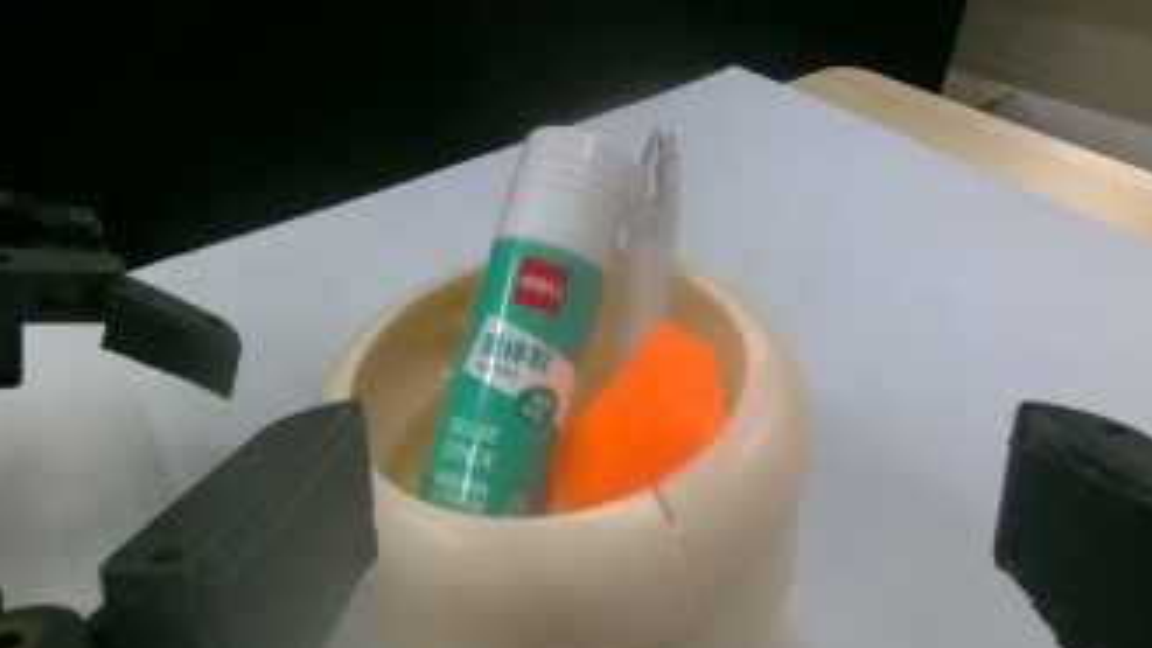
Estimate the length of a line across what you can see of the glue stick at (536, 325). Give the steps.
Real size ≈ 2.3 cm
Endpoints: (473, 307), (584, 339)
Size in pixels = √((584 − 473)² + (339 − 307)²) = 116 px
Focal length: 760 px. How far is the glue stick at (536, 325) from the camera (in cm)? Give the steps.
Depth = focal length × real size ÷ size in pixels = 760 × 2.3 ÷ 116 = 15.1 cm
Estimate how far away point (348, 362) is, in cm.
15.6
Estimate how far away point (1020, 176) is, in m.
0.42
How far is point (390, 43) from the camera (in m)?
0.75
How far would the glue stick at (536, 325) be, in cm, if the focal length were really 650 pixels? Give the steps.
Depth = focal length × real size ÷ size in pixels = 650 × 2.3 ÷ 116 = 12.9 cm
